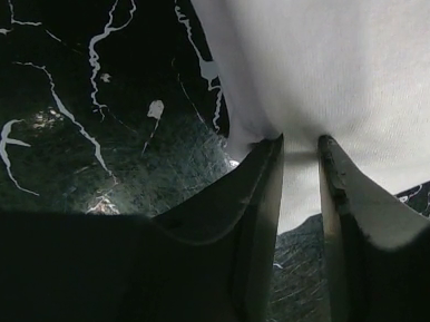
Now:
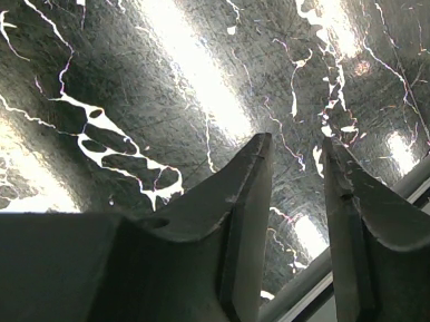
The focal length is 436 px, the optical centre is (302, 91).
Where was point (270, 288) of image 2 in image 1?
out of view
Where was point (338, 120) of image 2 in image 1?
hidden
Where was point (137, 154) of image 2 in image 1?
hidden
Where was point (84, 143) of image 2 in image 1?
hidden
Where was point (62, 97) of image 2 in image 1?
hidden
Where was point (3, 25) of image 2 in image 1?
[6, 141]
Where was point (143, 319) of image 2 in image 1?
on the gripper
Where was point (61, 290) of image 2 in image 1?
on the gripper
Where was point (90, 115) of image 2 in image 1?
hidden
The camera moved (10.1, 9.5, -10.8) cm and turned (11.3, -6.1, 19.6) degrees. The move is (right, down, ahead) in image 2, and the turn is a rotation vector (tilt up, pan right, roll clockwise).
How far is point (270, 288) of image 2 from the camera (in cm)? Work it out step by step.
Match in image 1: out of view, so can't triangulate
Estimated depth ~ 33.9 cm
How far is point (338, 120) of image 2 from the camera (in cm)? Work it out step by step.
Match in image 1: hidden, so can't triangulate
Estimated depth ~ 34.2 cm
